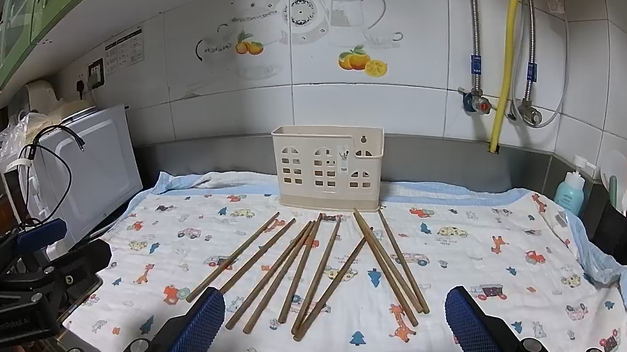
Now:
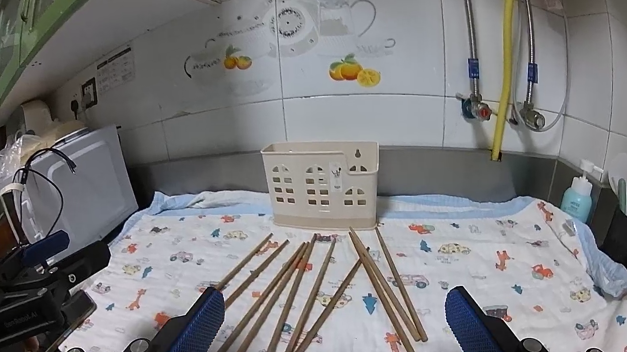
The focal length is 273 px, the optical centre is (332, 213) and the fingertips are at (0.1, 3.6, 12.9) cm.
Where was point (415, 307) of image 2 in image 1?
[417, 282]
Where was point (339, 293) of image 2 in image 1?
[345, 268]
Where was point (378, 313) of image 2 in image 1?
[382, 286]
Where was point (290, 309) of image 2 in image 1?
[299, 282]
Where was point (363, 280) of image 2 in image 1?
[368, 256]
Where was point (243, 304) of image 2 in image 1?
[252, 277]
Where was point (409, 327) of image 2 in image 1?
[412, 300]
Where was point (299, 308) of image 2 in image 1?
[307, 281]
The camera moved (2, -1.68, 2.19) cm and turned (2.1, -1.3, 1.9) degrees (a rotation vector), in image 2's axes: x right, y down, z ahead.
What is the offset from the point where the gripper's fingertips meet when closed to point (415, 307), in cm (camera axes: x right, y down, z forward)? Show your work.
Match in image 1: (417, 282)
Lens distortion: too large to triangulate
Depth ≈ 31.2 cm
Right of the camera ≈ 10.3 cm
Down from the camera ≈ 11.7 cm
Offset = (right, down, depth) − fingertips = (10.3, 11.7, 31.2) − (0.1, 3.6, 12.9) = (10.2, 8.1, 18.3) cm
Would closing now pinch that exact spot? no
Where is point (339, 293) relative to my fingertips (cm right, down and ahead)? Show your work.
Match in image 1: (345, 268)
Lens distortion: too large to triangulate
Depth ≈ 34.0 cm
Right of the camera ≈ 0.9 cm
Down from the camera ≈ 10.4 cm
Offset = (right, down, depth) − fingertips = (0.9, 10.4, 34.0) − (0.1, 3.6, 12.9) = (0.8, 6.8, 21.1) cm
Would closing now pinch that exact spot? no
